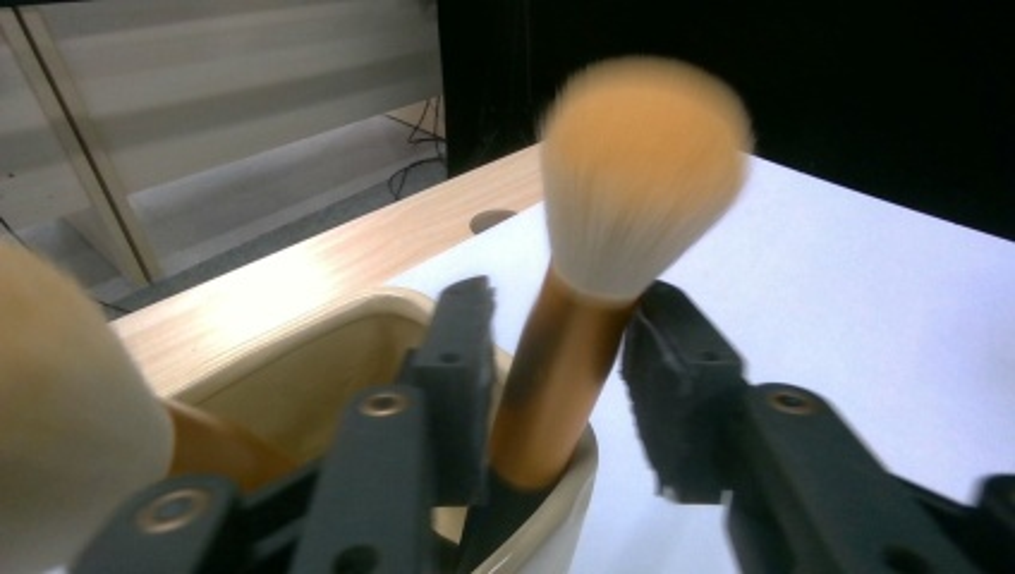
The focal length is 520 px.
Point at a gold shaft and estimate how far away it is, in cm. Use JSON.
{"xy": [573, 331], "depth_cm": 8.4}
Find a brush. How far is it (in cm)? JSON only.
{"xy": [647, 125], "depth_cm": 7.7}
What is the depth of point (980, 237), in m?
0.399
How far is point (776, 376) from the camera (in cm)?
27.5
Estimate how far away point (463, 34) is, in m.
1.204
